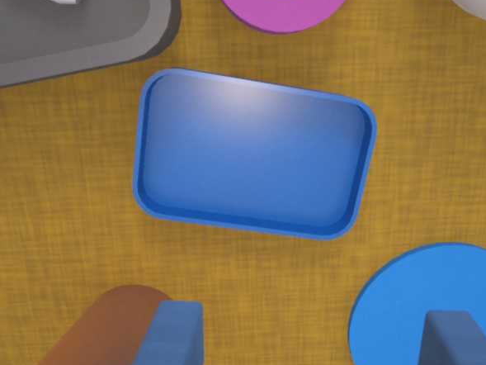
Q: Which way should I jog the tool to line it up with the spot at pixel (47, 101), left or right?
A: left
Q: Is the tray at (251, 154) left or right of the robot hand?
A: left
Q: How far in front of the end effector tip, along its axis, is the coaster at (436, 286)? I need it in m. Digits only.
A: 0.106
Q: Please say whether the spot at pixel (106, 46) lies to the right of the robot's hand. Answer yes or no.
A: No.
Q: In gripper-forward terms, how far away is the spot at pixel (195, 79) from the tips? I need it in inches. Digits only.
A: 3.9
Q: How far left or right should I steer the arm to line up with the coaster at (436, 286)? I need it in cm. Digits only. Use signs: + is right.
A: +7.3
